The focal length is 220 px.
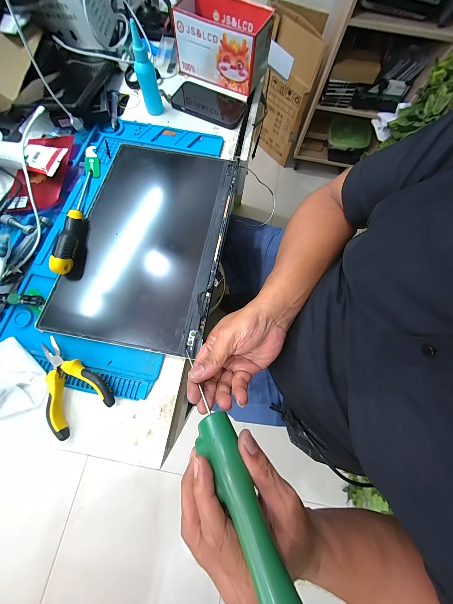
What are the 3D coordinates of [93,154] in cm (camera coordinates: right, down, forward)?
(-24.6, -27.6, 38.4)

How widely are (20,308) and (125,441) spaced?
0.235 meters

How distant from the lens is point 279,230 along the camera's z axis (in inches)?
22.03

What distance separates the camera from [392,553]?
9.87 inches

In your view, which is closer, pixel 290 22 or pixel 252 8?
pixel 252 8

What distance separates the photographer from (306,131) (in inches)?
43.75

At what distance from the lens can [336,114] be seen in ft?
3.282

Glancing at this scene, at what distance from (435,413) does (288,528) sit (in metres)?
0.155

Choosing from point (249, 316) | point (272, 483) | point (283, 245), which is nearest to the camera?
point (272, 483)

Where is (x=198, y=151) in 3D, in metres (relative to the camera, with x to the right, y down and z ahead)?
(-0.053, -0.289, 0.391)

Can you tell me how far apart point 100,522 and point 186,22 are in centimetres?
151.5

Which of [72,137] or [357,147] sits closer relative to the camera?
[72,137]

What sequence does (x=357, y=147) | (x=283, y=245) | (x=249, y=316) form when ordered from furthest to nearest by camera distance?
(x=357, y=147) → (x=283, y=245) → (x=249, y=316)

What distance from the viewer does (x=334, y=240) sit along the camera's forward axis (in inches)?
12.17

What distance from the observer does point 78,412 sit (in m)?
0.282

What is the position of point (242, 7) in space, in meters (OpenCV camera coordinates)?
(0.032, -0.582, 0.389)

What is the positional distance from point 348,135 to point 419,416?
4.645 feet

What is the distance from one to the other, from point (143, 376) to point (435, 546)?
0.309 meters

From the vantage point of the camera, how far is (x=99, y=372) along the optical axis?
0.956 feet

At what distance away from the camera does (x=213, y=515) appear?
0.180m

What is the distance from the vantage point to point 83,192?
1.187ft

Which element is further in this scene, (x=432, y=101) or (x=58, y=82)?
(x=432, y=101)

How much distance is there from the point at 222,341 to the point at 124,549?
3.716 ft
